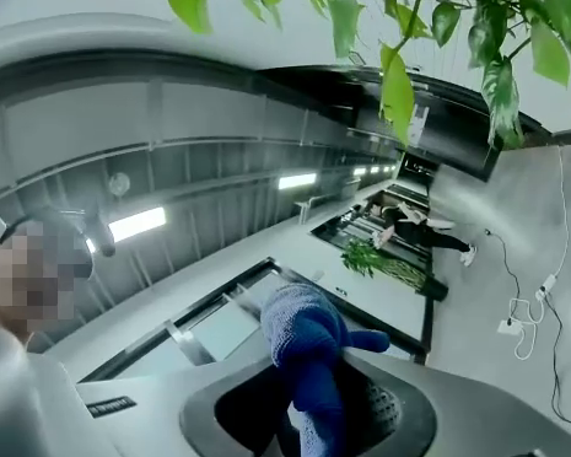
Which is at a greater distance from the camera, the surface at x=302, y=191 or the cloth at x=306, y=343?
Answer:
surface at x=302, y=191
